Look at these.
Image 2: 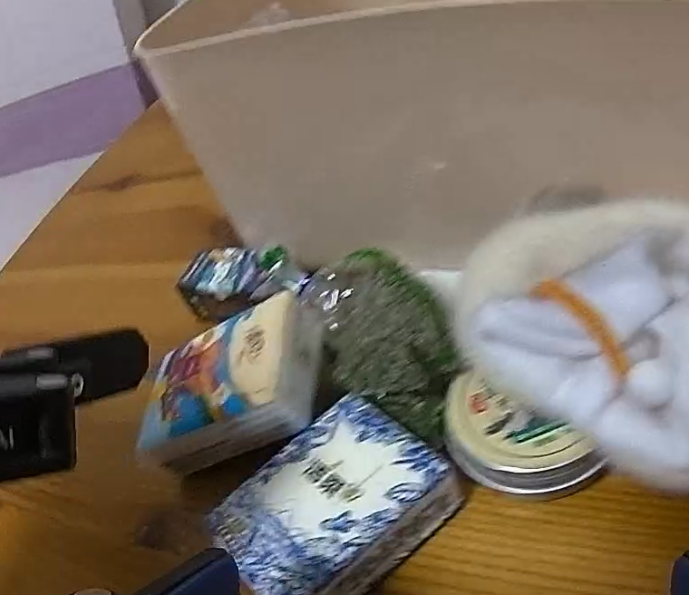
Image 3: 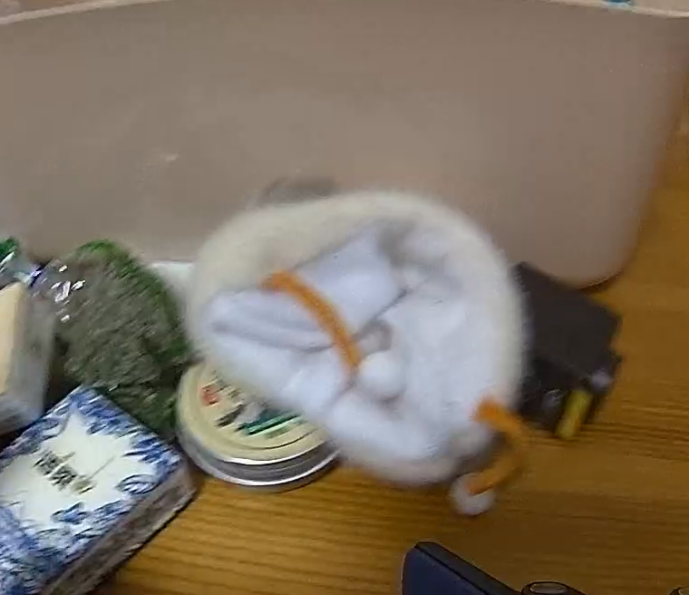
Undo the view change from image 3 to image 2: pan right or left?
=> right
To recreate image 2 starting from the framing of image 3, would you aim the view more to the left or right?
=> left
